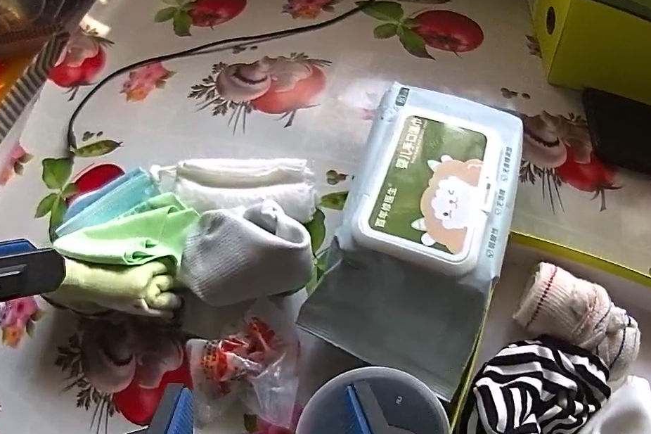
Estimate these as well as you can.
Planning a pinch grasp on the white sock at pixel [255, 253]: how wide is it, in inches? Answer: Around 2.0in across.
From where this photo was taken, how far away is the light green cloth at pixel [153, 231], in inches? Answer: Its depth is about 11.5in.
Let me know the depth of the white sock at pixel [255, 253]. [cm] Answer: Somewhere near 23.4cm.
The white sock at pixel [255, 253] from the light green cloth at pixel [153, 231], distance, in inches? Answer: It comes to 3.7in.
